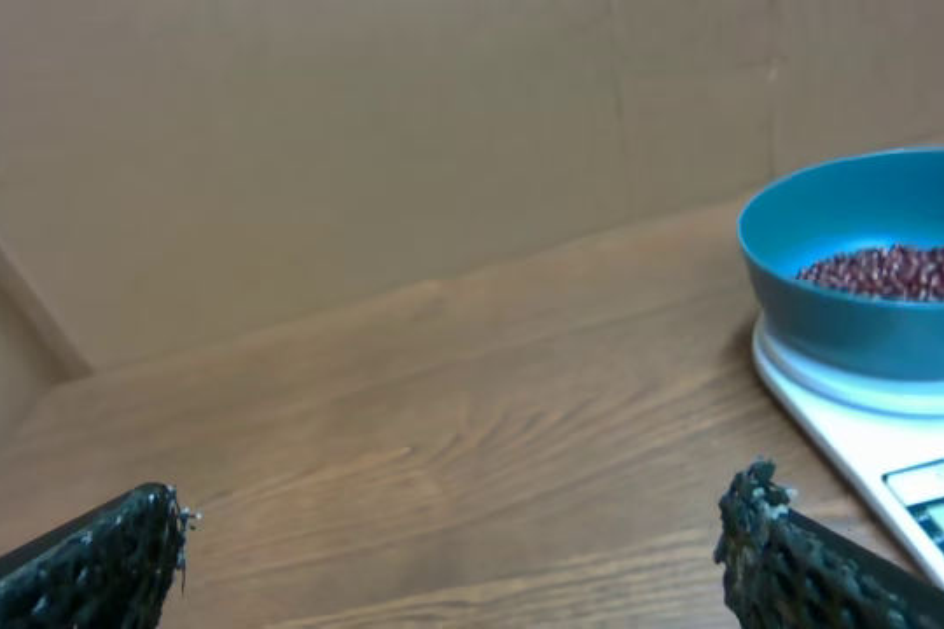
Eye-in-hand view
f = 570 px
what's the forward distance to the white scale located at (916, 437) from the fingertips along the approach axis
Round it.
About 0.16 m
Quick one: lateral offset from the jaws to the white scale located at (916, 437)? Round it.
Right by 0.23 m
What's the sideways correction so the jaws line up with the bean-filled blue bowl located at (929, 198)? Round it.
Right by 0.30 m
